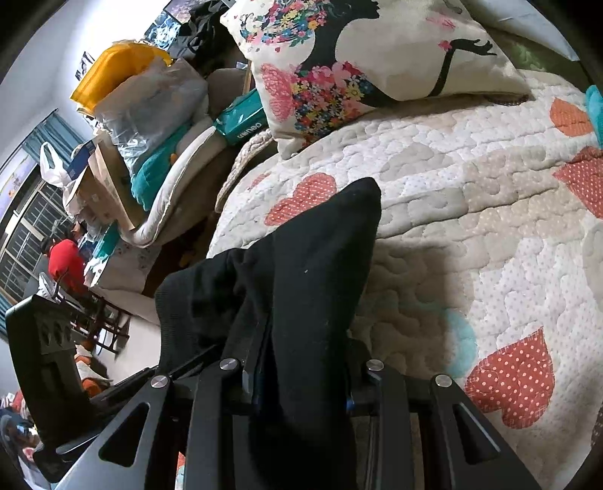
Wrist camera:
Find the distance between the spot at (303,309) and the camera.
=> 106 mm.
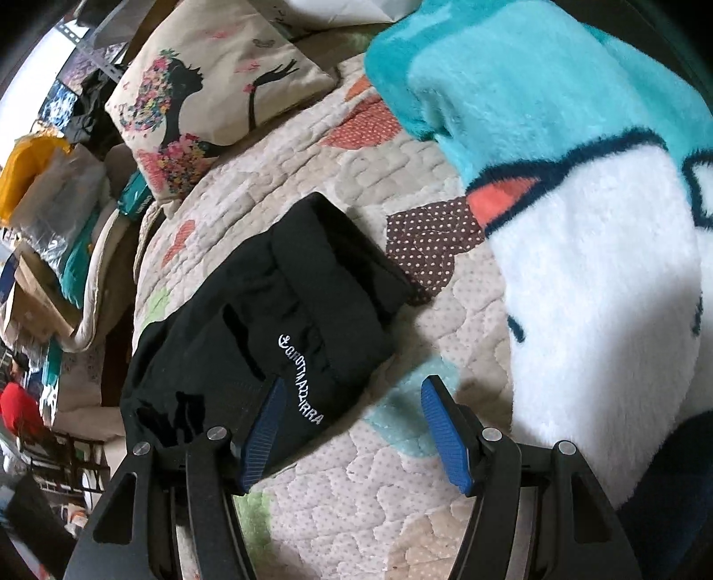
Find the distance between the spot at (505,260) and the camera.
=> 122 mm.
